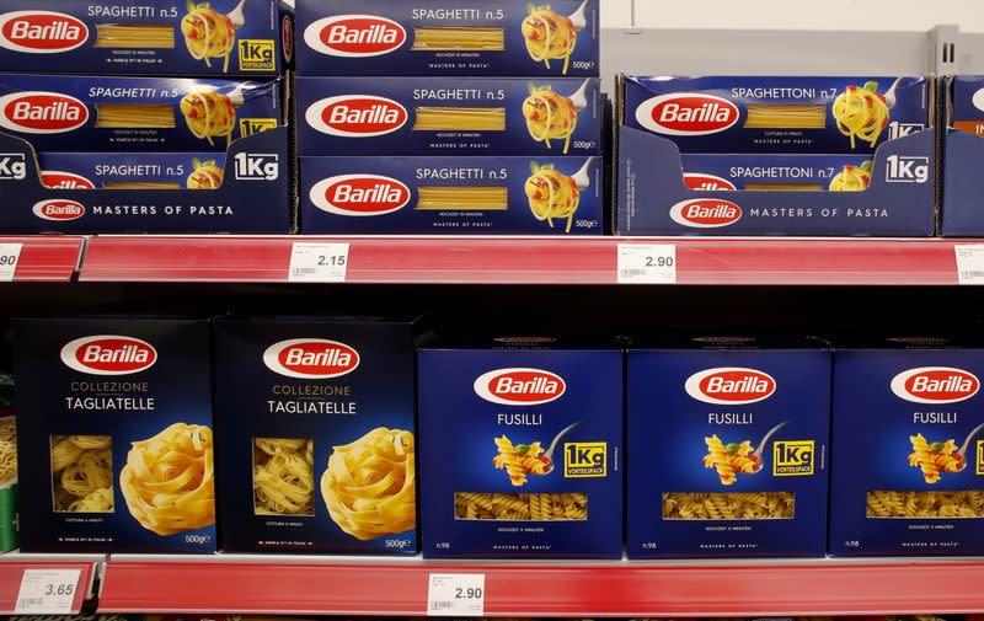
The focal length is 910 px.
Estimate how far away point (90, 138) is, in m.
0.813
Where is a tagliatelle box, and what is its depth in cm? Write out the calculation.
Pixel: (115, 435)
Opposite edges: (102, 320), (129, 551)
Size in pixels = sqrt((129 - 102)^2 + (551 - 320)^2) = 233 px
Actual size ≈ 20.7 cm
Depth = focal length * actual size / size in pixels = 910 * 20.7 / 233 = 80.8 cm
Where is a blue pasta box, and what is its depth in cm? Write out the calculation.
Pixel: (776, 111)
Opposite edges: (619, 111), (929, 113)
Size in pixels = sqrt((929 - 619)^2 + (113 - 111)^2) = 310 px
Actual size ≈ 27.4 cm
Depth = focal length * actual size / size in pixels = 910 * 27.4 / 310 = 80.4 cm
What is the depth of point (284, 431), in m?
0.803
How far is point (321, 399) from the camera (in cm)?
80.0
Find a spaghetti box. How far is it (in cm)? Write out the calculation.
Pixel: (449, 117)
Opposite edges: (299, 114), (602, 117)
Size in pixels = sqrt((602 - 299)^2 + (117 - 114)^2) = 303 px
Actual size ≈ 26.8 cm
Depth = focal length * actual size / size in pixels = 910 * 26.8 / 303 = 80.5 cm
